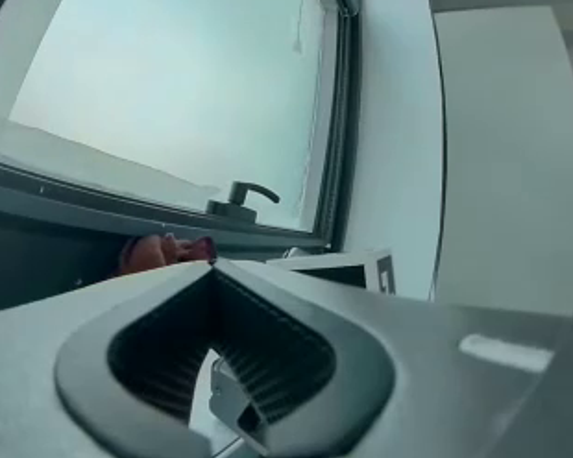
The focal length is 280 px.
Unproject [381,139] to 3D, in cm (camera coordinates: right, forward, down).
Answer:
(29.2, 82.5, -24.9)

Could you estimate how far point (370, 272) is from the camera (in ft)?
0.59

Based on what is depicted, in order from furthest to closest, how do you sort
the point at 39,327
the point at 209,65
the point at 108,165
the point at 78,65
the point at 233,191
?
the point at 233,191
the point at 209,65
the point at 108,165
the point at 78,65
the point at 39,327

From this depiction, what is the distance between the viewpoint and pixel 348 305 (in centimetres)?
9.1

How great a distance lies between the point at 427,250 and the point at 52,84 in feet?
2.86

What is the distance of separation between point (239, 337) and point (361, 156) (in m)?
0.81

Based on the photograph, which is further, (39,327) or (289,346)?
(289,346)

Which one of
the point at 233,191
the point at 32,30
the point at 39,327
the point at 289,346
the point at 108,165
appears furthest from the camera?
the point at 233,191

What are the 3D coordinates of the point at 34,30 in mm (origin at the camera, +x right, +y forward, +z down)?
(-214, 132, -158)

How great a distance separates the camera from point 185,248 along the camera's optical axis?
235 millimetres

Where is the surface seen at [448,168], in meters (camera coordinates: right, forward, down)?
(0.453, 0.766, -0.137)

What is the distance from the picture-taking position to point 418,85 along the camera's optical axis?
30.92 inches

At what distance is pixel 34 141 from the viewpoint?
17.3 cm

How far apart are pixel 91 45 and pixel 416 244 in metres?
0.84

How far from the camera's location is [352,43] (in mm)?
803

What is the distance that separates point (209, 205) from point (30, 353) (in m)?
0.35

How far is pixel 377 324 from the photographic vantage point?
82 mm

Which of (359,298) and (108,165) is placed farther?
(108,165)

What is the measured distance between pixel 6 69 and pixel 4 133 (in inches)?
2.27

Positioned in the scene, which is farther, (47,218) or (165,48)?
(165,48)

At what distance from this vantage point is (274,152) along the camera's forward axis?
1.974 feet

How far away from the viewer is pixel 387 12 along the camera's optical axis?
0.80 meters

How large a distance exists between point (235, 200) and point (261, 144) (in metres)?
0.16
